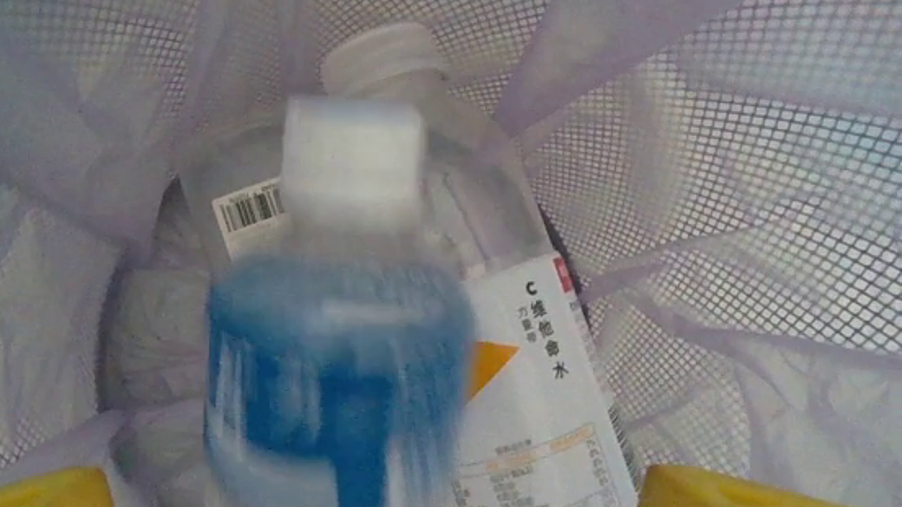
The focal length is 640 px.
Input: Suppose someone pokes the barcode at (250, 211) so it slides left in the picture; does it go away from the centre or toward the centre of the frame?
Output: away from the centre
Input: If the barcode at (250, 211) tows the white-labelled bottle at (535, 422) behind it, which way is the pair heading in the image, right or left?
Output: left
Input: Turn the image a quarter turn counterclockwise. Which of the barcode at (250, 211) or the white-labelled bottle at (535, 422) would then be further right?
Output: the white-labelled bottle
